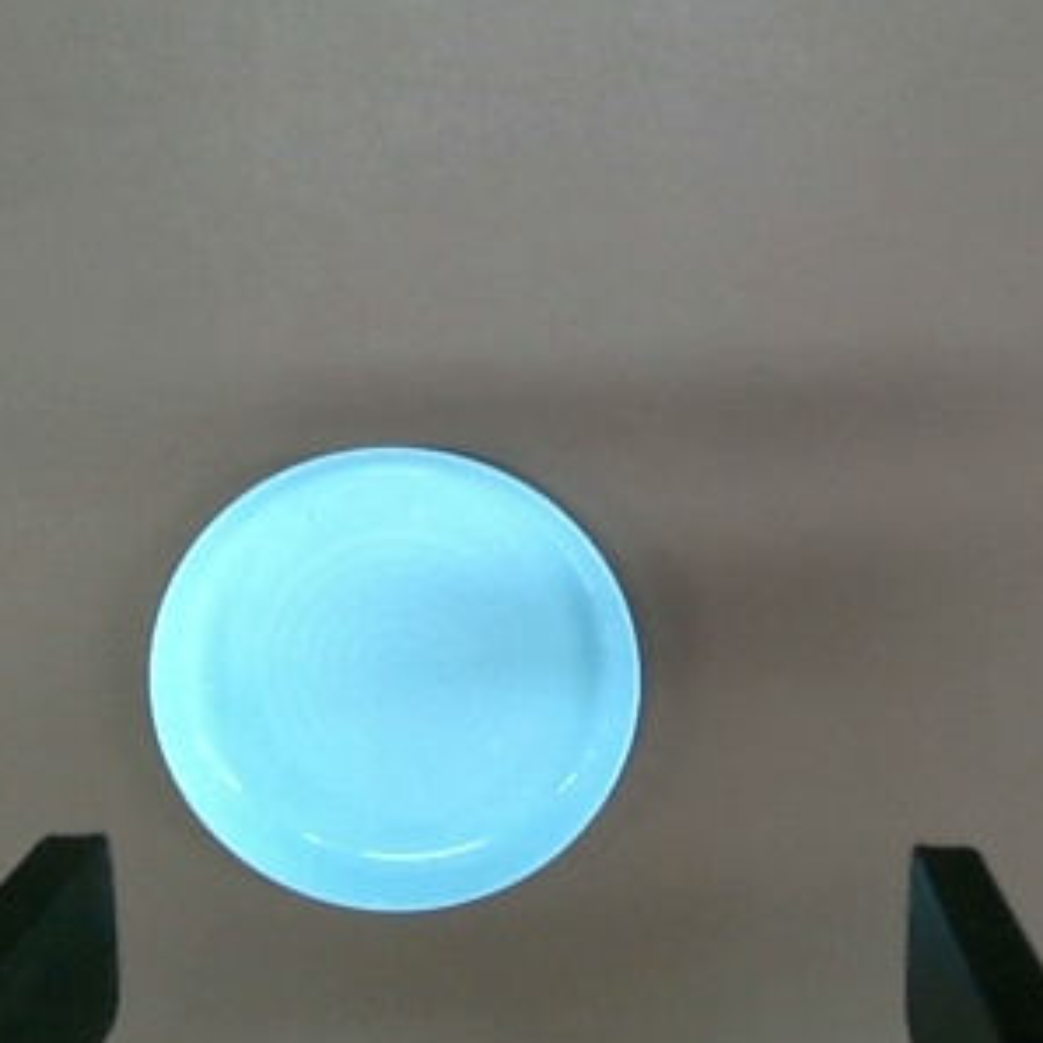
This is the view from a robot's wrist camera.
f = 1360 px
What's the actual width across the plate?
Answer: 183 mm.
How far is the plate from me, looking through this camera?
Answer: 519 mm.
